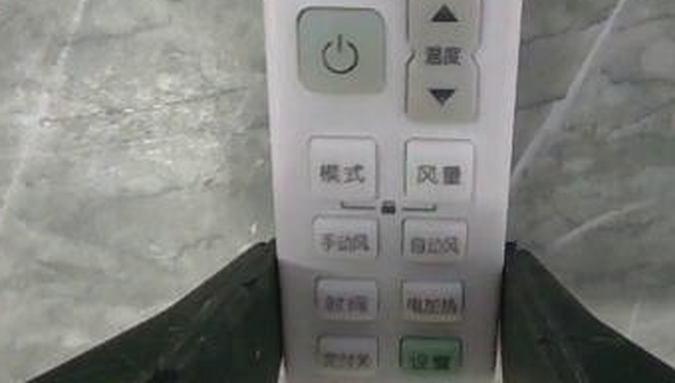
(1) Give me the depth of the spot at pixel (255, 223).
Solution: Roughly 0.155 meters.
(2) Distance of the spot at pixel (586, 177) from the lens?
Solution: Roughly 0.146 meters.
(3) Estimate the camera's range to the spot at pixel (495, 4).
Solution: Roughly 0.112 meters.
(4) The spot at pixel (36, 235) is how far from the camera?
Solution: Roughly 0.160 meters.
